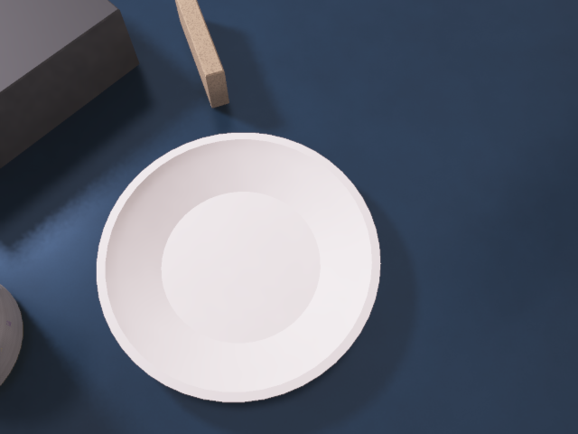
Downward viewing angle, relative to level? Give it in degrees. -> 67
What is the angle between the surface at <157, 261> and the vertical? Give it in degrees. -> 65
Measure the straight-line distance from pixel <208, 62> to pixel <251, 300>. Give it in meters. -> 0.139
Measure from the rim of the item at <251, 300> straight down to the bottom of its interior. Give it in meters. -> 0.015
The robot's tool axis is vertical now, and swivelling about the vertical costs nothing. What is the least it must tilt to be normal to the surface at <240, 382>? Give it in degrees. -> 32
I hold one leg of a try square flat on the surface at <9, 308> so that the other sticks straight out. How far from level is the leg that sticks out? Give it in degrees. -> 0
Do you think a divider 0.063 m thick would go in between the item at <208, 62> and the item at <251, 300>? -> No.
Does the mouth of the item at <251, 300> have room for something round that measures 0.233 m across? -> No.
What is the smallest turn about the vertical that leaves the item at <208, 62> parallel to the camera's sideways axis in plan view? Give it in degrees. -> 70
